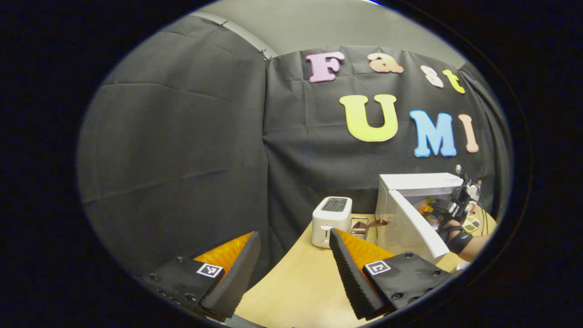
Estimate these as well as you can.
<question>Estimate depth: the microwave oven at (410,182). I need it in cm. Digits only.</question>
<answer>43.8</answer>
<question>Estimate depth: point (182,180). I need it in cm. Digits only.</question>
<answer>44.7</answer>
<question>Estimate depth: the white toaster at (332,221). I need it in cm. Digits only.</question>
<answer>45.3</answer>
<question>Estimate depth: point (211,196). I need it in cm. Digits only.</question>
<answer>55.6</answer>
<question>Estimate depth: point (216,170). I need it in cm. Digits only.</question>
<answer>60.0</answer>
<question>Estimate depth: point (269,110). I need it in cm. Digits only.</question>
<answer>94.5</answer>
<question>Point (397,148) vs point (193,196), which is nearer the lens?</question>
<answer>point (193,196)</answer>
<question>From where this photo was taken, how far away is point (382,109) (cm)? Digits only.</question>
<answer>69.2</answer>
